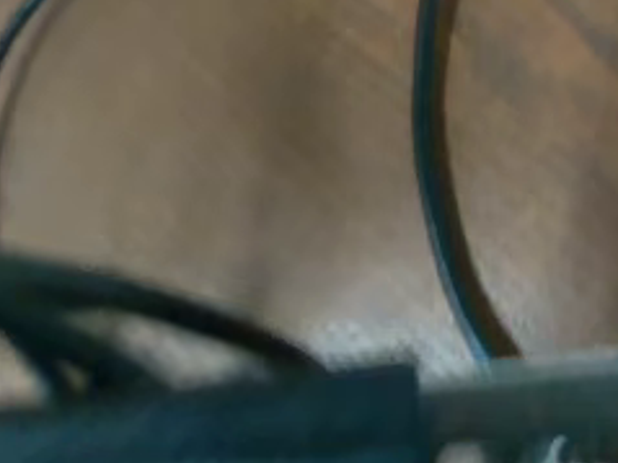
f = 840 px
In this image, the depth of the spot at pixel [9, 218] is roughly 241 millimeters.
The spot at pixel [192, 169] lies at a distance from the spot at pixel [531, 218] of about 87 millimeters.
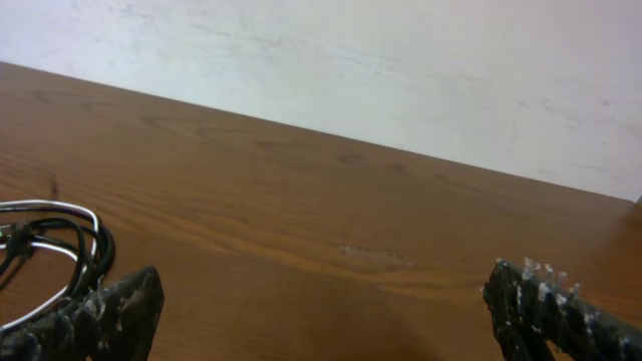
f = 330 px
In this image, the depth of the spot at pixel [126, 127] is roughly 496 millimeters.
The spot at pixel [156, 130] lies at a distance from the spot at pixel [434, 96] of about 461 millimeters.
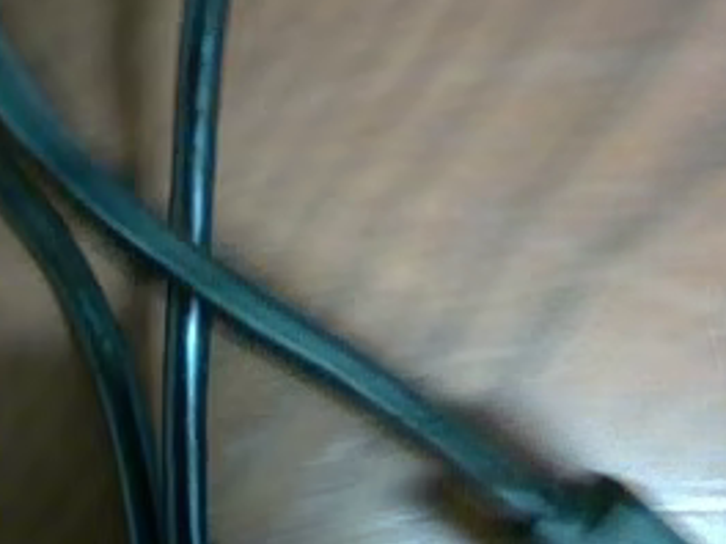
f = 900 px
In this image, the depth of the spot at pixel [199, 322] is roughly 94 millimeters.
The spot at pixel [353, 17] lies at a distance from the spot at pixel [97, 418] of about 53 millimeters.
